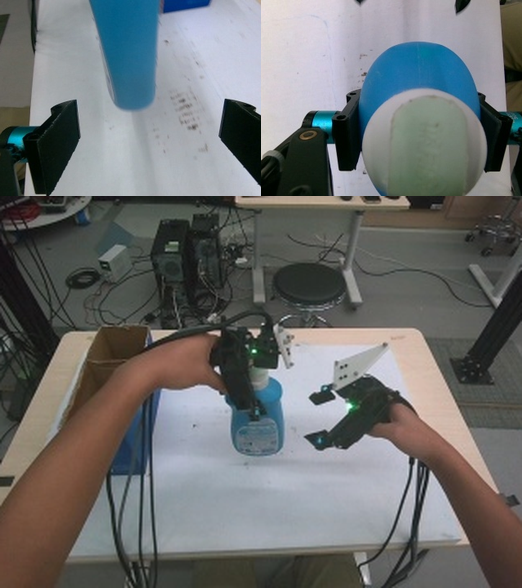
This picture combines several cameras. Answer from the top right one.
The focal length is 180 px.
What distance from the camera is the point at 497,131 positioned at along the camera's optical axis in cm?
7.9

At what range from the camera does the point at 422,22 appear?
0.997ft

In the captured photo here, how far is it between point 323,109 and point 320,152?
0.284 meters

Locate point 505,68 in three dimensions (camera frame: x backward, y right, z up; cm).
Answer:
(-47.4, 31.4, 8.2)

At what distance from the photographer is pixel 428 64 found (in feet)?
0.276

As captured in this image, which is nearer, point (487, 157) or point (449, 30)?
point (487, 157)

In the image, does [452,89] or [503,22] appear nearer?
[452,89]

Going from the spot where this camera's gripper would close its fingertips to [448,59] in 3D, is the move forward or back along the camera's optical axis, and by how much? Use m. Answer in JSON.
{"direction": "back", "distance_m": 0.023}

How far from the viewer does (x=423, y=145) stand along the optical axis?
62 mm

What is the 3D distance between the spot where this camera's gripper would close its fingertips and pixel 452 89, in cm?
3.8

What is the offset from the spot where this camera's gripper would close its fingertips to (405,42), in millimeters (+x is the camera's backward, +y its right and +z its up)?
(-195, 10, 105)

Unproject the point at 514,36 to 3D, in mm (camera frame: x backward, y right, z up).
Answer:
(-411, 297, 148)

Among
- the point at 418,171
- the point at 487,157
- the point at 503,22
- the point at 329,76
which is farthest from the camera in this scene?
the point at 503,22

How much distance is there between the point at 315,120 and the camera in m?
0.088

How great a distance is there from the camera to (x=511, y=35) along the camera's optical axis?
0.412m

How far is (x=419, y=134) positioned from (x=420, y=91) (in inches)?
0.60

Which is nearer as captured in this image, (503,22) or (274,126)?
(274,126)

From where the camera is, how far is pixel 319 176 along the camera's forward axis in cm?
5.6

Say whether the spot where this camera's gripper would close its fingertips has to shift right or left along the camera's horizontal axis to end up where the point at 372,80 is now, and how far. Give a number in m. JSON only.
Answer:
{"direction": "left", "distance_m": 0.024}

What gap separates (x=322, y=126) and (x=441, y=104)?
0.058 meters

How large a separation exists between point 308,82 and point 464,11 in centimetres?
30.3

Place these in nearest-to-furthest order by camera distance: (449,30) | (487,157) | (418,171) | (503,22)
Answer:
(418,171)
(487,157)
(449,30)
(503,22)

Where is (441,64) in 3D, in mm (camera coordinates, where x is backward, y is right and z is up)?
(-86, 25, 17)

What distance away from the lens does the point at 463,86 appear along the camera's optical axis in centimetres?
8.5

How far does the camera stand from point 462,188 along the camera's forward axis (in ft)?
0.204

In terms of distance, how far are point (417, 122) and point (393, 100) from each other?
1.2 cm
